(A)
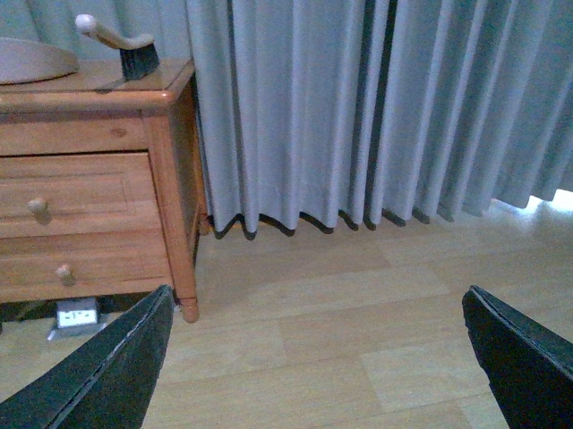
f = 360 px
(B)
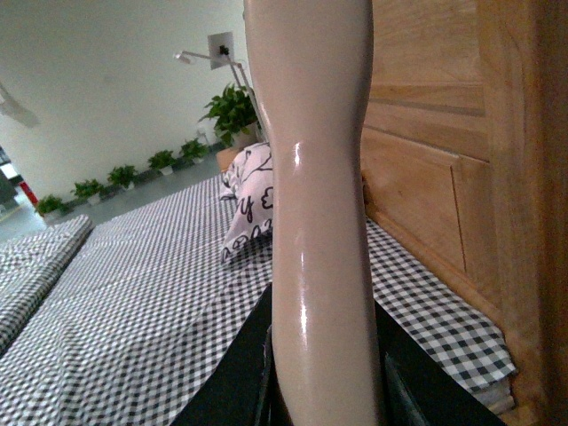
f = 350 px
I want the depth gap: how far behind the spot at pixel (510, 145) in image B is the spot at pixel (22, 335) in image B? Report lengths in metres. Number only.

0.572

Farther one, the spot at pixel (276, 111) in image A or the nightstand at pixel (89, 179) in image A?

spot at pixel (276, 111) in image A

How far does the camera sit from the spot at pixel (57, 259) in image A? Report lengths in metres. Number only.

0.651

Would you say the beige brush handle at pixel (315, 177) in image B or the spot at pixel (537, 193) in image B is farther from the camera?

spot at pixel (537, 193) in image B

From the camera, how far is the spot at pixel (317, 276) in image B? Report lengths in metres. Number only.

0.077

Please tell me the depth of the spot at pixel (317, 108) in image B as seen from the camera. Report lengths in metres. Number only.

0.093

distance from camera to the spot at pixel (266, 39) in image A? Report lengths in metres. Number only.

0.820

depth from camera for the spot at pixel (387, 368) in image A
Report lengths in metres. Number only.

0.722

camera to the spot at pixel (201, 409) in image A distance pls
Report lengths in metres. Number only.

0.645

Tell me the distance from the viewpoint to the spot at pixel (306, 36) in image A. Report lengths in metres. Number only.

0.801

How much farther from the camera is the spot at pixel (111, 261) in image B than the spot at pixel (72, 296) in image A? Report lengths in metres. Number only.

0.492

